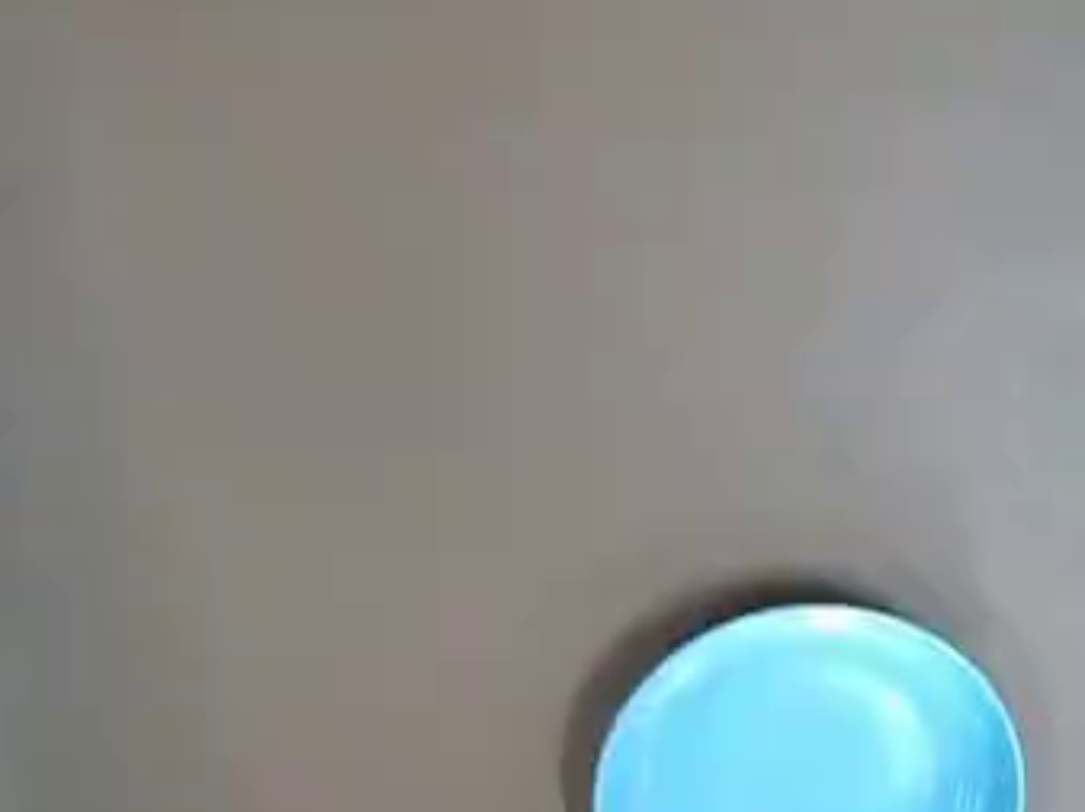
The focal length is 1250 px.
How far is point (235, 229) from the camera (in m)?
0.551
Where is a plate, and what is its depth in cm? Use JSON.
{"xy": [839, 726], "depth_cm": 58.2}
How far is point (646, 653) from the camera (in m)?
0.583
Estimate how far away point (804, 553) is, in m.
0.569
